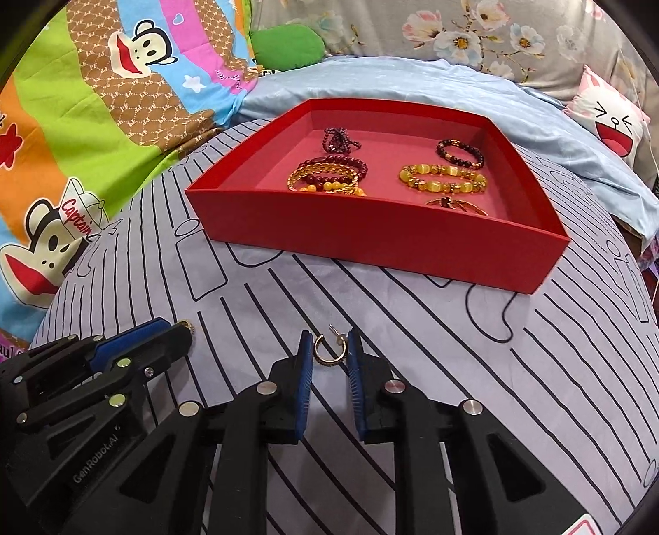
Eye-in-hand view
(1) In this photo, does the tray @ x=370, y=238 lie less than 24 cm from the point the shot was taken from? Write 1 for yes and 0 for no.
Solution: 1
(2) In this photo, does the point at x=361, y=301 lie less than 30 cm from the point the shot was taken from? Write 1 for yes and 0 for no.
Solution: 1
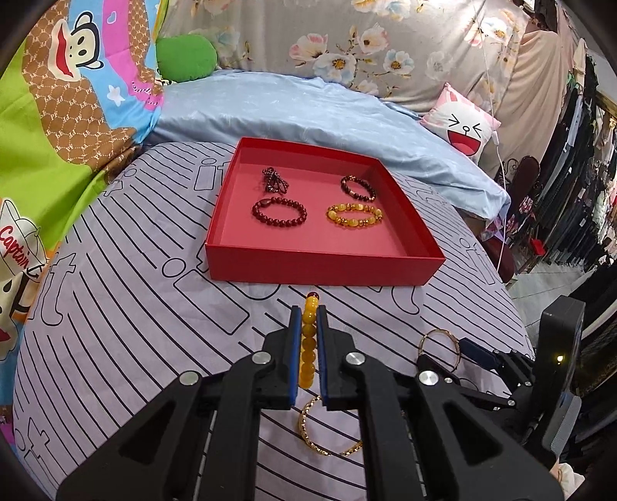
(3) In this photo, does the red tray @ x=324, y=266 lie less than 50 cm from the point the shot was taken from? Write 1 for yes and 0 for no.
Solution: 1
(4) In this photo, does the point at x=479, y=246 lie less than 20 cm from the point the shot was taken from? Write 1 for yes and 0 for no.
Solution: 0
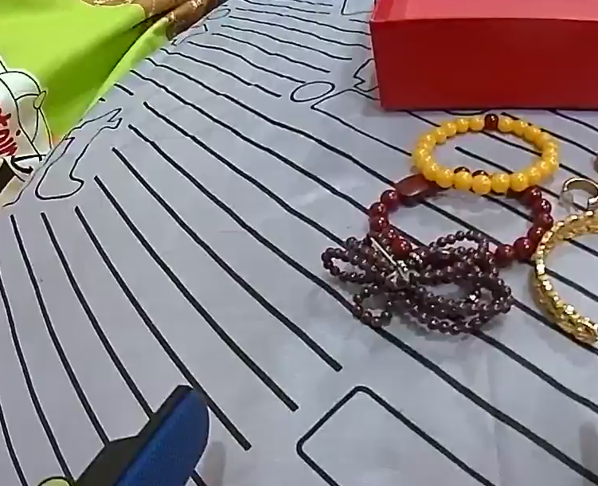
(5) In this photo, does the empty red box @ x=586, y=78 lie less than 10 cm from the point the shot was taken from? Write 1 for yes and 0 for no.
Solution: 0
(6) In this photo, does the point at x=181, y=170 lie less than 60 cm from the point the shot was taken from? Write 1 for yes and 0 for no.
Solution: 1
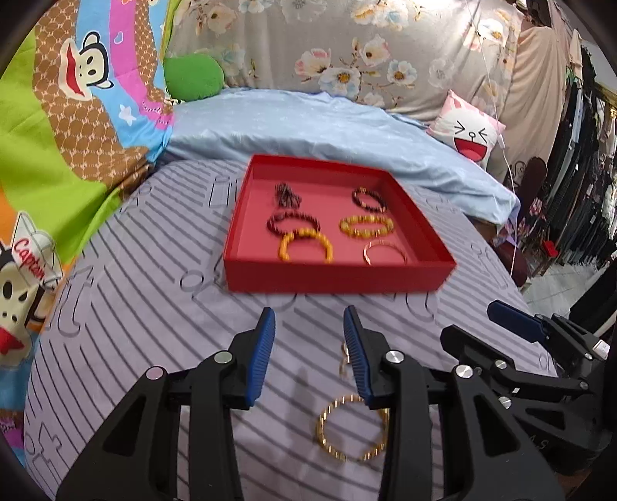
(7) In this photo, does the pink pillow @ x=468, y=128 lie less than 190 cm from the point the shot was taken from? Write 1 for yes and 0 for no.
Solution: 1
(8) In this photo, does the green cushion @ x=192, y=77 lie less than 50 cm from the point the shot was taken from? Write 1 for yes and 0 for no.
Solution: 0
